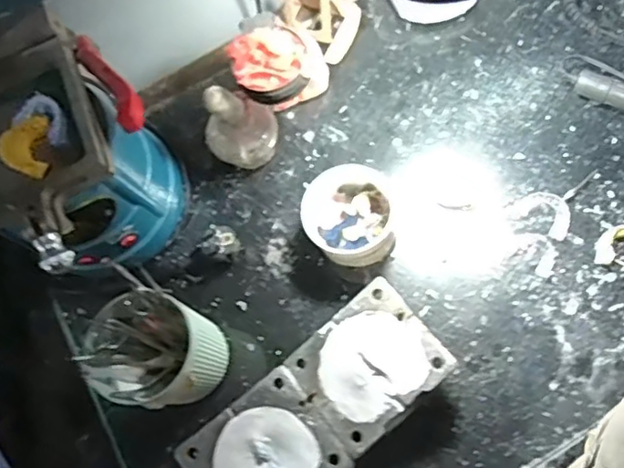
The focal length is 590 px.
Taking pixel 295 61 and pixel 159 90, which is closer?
pixel 295 61

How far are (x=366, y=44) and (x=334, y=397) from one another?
0.416m

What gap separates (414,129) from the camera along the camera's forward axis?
2.186ft

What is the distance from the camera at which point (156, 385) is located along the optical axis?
1.892 ft

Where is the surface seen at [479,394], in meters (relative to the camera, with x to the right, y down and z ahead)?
(0.166, 0.158, 0.563)

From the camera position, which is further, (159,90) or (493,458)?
(159,90)

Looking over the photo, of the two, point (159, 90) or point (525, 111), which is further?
point (159, 90)

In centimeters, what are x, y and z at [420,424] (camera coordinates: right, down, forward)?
(10.7, 18.7, 56.6)

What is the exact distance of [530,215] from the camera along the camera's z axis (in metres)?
0.604

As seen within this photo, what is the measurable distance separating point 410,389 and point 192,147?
1.228 ft

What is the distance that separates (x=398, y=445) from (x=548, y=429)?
5.74 inches

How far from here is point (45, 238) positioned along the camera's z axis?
0.521m

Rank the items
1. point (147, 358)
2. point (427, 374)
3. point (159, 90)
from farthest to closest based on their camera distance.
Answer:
point (159, 90), point (147, 358), point (427, 374)

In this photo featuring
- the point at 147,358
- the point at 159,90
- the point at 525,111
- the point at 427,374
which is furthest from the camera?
the point at 159,90

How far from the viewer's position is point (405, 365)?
0.537 meters

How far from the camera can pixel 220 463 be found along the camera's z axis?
55.9cm

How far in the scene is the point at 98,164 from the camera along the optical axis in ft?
1.750

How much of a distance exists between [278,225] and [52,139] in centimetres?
22.8

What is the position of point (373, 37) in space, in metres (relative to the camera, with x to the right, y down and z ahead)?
(0.077, -0.235, 0.714)

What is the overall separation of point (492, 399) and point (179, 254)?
36.8 centimetres

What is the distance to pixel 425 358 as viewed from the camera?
53.2 centimetres

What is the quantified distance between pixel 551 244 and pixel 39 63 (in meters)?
0.523

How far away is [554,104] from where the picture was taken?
0.639m
